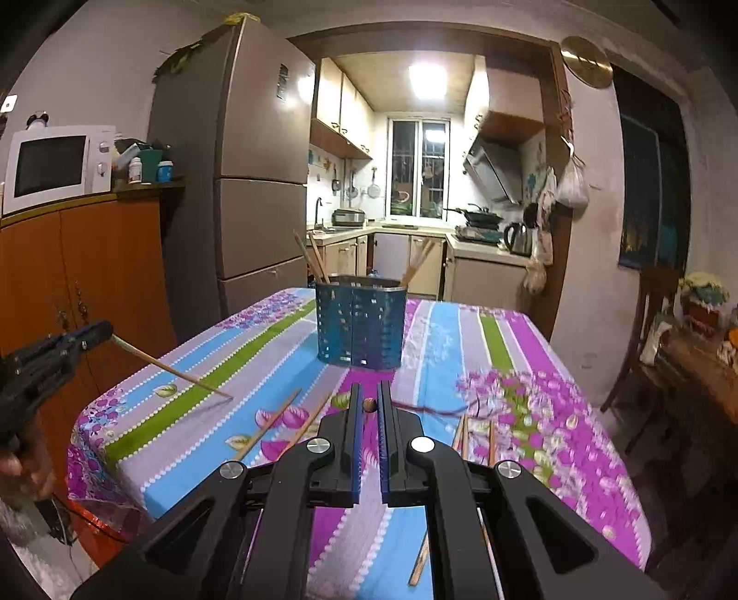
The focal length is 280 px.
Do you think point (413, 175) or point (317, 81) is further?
point (413, 175)

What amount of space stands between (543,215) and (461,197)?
2158 mm

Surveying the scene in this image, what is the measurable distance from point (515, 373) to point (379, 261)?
2830 millimetres

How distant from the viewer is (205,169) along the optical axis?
77.6cm

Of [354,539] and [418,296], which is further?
[418,296]

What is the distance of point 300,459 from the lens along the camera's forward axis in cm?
7.1

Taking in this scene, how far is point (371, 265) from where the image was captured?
10.424 ft

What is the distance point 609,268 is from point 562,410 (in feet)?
4.345

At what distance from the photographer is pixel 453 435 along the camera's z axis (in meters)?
0.320

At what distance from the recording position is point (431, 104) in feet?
8.430

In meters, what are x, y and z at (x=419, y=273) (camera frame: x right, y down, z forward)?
(0.581, -0.458, 3.126)

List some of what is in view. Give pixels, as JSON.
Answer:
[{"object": "microwave", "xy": [50, 168]}]

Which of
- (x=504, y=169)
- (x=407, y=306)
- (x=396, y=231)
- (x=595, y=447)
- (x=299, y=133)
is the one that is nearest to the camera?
(x=595, y=447)

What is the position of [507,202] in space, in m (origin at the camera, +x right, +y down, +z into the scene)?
(1.194, -0.955, 2.079)

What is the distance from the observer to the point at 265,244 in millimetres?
1063

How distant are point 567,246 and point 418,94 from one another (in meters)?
2.412

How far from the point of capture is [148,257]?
77.0 centimetres

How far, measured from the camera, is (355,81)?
2065 millimetres
